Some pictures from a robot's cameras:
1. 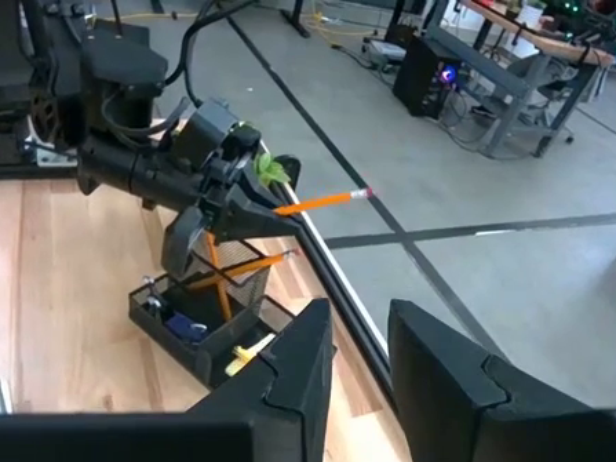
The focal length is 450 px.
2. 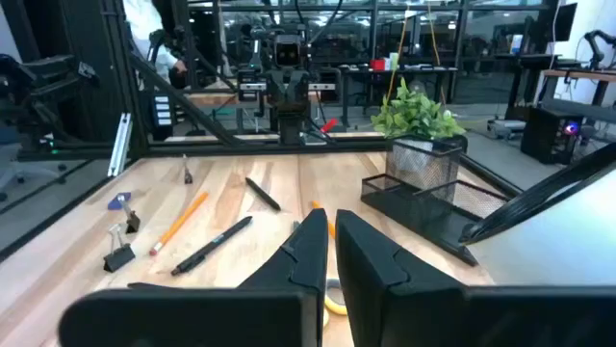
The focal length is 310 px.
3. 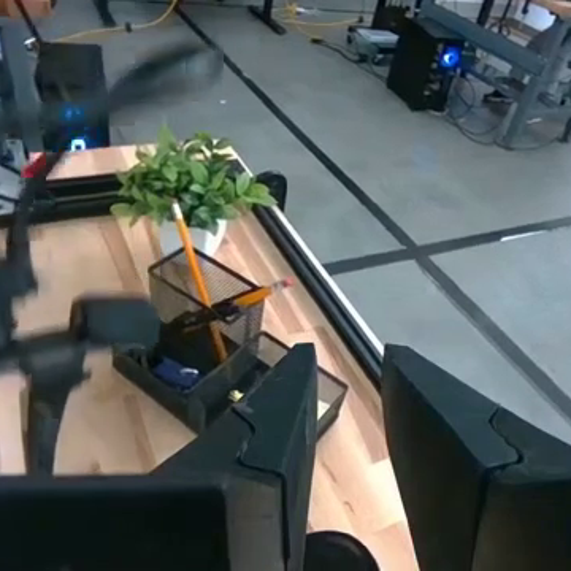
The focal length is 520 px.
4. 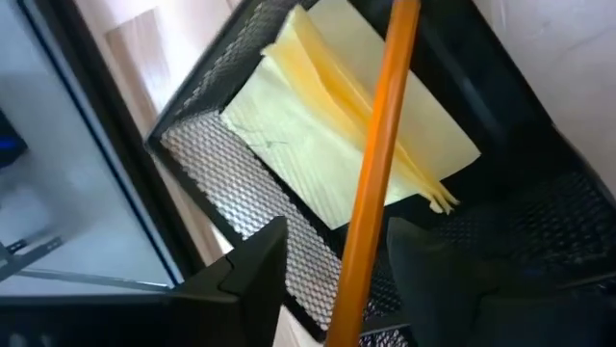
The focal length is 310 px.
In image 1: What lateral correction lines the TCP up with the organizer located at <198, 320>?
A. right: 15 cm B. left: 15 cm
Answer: B. left: 15 cm
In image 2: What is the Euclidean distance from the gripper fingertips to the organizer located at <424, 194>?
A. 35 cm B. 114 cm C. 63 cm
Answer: A. 35 cm
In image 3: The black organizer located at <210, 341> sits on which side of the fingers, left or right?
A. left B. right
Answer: A. left
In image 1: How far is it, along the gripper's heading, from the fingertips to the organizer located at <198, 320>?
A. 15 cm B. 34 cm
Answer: B. 34 cm
